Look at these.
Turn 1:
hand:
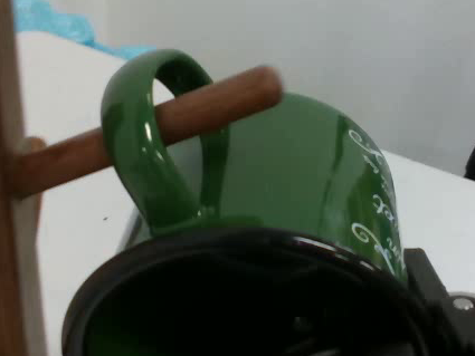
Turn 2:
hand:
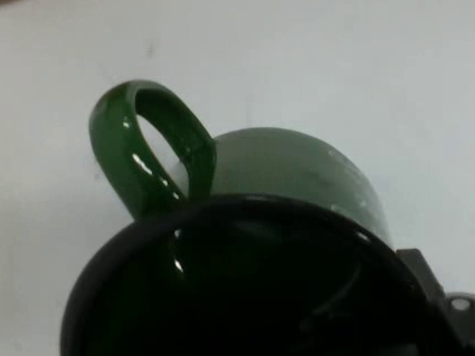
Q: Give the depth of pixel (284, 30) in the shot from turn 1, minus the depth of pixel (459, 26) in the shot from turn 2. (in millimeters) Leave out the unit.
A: 768
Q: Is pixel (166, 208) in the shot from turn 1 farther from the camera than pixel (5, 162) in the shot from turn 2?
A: No
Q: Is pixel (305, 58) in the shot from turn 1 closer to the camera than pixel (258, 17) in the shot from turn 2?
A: No
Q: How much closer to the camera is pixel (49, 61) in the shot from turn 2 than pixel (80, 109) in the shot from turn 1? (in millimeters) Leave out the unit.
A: 285
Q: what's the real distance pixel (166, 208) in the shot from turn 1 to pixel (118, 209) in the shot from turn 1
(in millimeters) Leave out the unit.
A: 390
